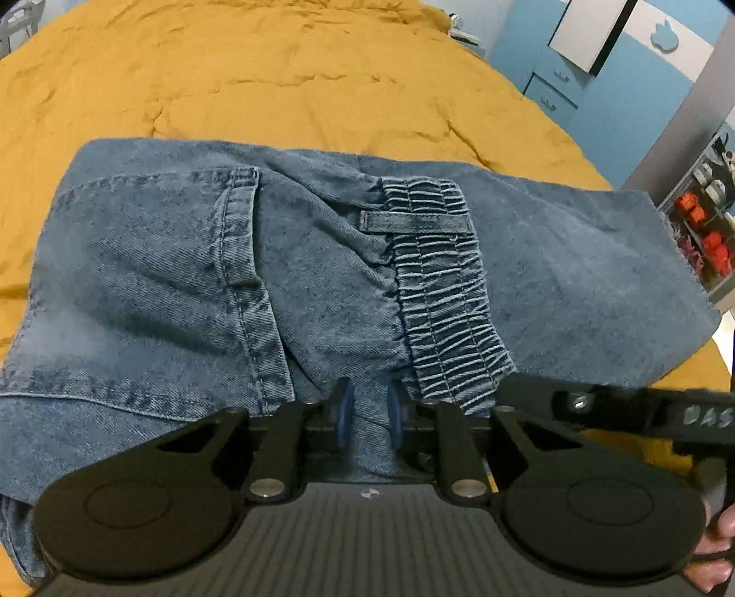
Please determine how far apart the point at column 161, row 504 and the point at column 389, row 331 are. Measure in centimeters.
Around 12.6 cm, point to point.
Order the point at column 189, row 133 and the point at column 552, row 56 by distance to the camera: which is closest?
The point at column 189, row 133 is nearer.
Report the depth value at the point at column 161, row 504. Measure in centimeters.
Its depth is about 4.9 cm.
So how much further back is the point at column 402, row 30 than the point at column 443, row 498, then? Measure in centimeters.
64.9 cm farther.
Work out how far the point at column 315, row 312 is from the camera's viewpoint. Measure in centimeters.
Around 15.4 cm.
